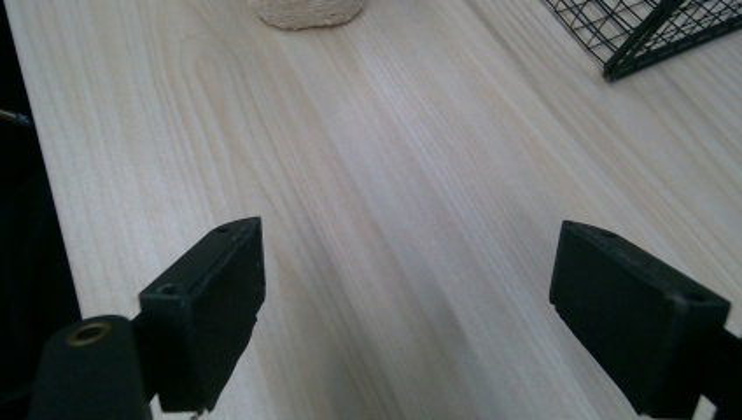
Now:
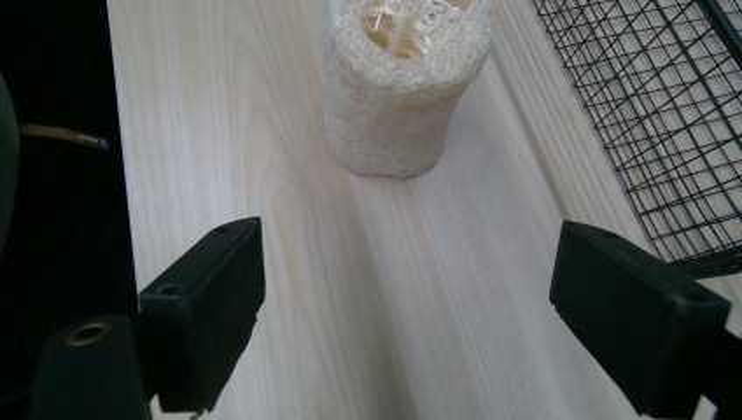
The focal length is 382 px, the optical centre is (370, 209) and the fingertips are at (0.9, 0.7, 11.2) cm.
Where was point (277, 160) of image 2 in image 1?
[194, 30]
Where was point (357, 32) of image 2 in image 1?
out of view
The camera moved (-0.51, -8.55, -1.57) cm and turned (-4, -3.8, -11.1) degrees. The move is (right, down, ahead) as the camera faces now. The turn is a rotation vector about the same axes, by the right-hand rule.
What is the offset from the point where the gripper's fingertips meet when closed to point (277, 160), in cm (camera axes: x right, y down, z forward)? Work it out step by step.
Same point in image 1: (194, 30)
Lens distortion: small
With the camera's turn undone = (194, 30) rotated by (4, 3.8, 11.1) degrees = (258, -28)
Disparity in y = -28 - 160 = -188 px
Pixels from centre = -28 - 209 = -237 px
Depth = (focal length * move down - pixels from centre * move ahead) / disparity = (382 * (-8.55) - (-237) * (-1.57)) / (-188) = (-3266.1 - 372.09) / (-188) = -3638.19 / (-188) = 19.4 cm
Right of the camera = (x - centre x) * depth / focal length = (277 - 370) * 19.4 / 382 = -4.7 cm
Down from the camera = (y - centre y) * depth / focal length = (160 - 209) * 19.4 / 382 = -2.5 cm
From the fingertips = (right, down, depth) - fingertips = (-4.7, -2.5, 19.4) - (0.9, 0.7, 11.2) = (-5.6, -3.2, 8.2) cm
Would closing now pinch that exact spot? no
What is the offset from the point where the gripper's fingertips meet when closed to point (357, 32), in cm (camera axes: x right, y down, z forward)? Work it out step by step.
Same point in image 1: out of view, so can't triangulate
Estimated depth: about 12.3 cm
Right of the camera = (x - centre x) * depth / focal length = (357 - 370) * 12.3 / 382 = -0.4 cm
Down from the camera = (y - centre y) * depth / focal length = (32 - 209) * 12.3 / 382 = -5.7 cm
From the fingertips = (right, down, depth) - fingertips = (-0.4, -5.7, 12.3) - (0.9, 0.7, 11.2) = (-1.3, -6.4, 1.1) cm
Would closing now pinch that exact spot? no
